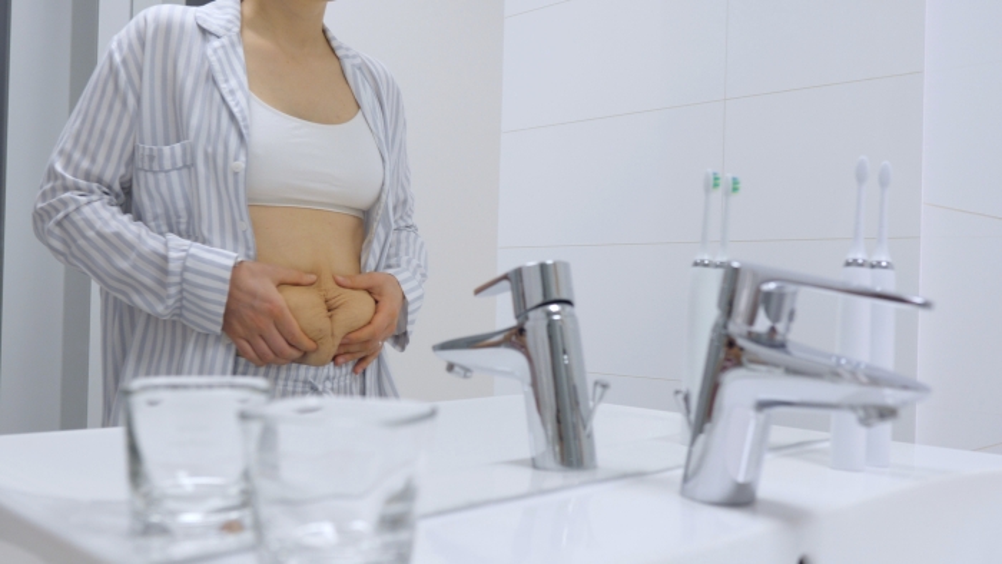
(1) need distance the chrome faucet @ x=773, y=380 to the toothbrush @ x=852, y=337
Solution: 8.0 inches
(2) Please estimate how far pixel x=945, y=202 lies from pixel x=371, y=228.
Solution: 20.5 inches
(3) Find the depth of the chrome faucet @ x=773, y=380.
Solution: 30.5 inches
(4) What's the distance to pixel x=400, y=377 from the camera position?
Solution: 36.7 inches
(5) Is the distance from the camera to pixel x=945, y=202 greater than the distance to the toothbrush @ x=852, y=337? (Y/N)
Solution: Y
